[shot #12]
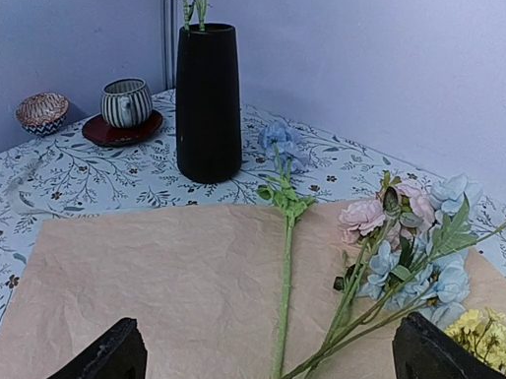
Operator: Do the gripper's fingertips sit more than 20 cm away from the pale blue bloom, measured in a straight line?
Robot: Yes
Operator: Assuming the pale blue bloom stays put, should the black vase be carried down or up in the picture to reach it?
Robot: down
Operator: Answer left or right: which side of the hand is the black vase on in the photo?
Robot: left
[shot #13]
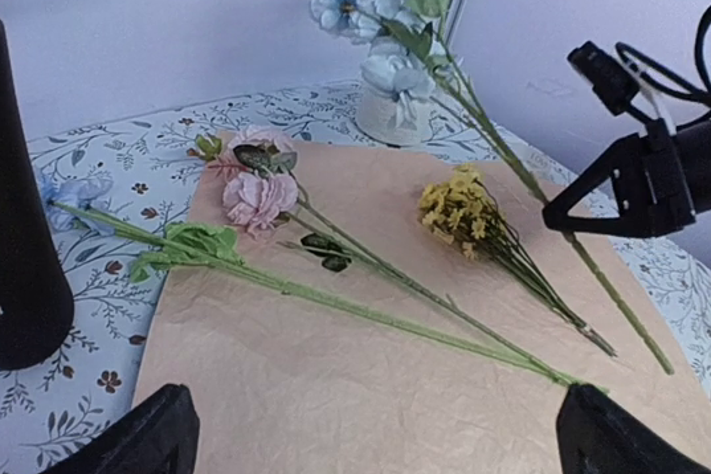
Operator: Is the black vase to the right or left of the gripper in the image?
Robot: left
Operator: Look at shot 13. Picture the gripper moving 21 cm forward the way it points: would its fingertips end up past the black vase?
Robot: Yes
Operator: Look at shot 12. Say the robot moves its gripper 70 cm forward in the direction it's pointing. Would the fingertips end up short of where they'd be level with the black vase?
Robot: No
